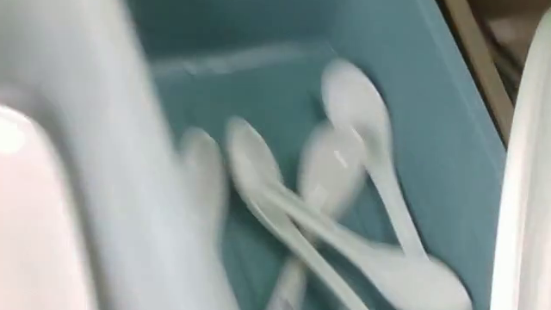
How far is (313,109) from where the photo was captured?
0.599 m

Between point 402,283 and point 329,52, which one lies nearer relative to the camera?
point 402,283

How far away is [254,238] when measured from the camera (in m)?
0.533

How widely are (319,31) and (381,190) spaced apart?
136mm

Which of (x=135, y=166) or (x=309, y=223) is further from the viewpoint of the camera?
(x=309, y=223)

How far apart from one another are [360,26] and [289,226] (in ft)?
0.553

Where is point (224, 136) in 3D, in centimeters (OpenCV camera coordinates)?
(-3.7, -1.3, 56.6)

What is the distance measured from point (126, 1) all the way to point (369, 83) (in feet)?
0.603

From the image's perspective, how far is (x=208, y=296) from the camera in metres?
0.349

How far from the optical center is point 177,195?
0.364m

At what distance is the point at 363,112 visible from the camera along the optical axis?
576mm

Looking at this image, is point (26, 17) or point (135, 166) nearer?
point (135, 166)

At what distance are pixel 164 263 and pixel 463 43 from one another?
0.280m

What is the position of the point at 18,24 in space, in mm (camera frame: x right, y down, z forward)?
(-151, -76, 466)

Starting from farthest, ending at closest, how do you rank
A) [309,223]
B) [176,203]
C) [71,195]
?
1. [309,223]
2. [71,195]
3. [176,203]

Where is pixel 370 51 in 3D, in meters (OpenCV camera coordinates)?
(0.072, -0.078, 0.597)

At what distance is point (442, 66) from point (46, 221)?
0.280 m

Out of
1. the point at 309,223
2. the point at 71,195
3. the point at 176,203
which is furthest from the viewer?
the point at 309,223

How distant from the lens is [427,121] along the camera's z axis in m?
0.558

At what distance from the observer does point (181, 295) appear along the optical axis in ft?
1.194

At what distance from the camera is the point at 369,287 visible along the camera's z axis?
53.6cm

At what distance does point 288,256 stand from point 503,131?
0.542 ft

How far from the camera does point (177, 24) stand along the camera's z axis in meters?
0.552
